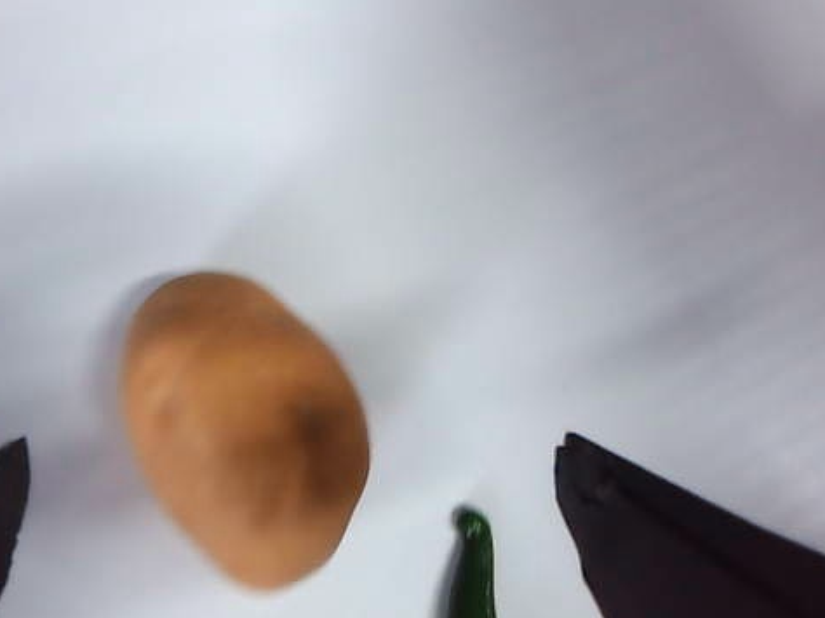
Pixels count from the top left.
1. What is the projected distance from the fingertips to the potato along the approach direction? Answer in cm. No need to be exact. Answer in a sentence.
The potato is 6 cm ahead.
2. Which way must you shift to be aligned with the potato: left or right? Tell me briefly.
My answer: left.
